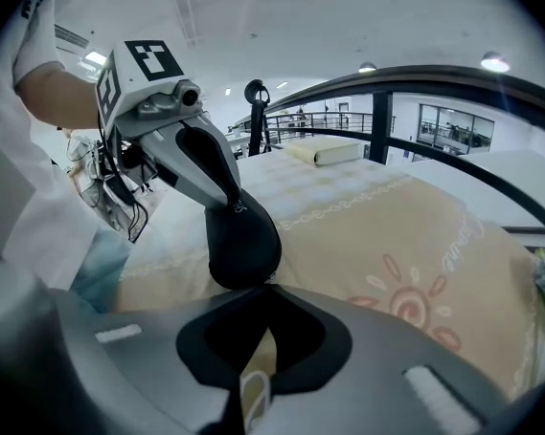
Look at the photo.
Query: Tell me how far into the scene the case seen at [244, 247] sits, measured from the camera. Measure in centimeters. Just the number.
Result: 12.7
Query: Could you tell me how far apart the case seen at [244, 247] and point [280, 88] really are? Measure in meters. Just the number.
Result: 5.690
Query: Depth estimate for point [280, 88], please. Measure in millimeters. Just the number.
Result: 3818
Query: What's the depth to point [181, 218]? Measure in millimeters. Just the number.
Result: 251
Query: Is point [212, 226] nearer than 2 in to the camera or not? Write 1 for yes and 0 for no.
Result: 0
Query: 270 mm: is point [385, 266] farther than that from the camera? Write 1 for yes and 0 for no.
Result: 0
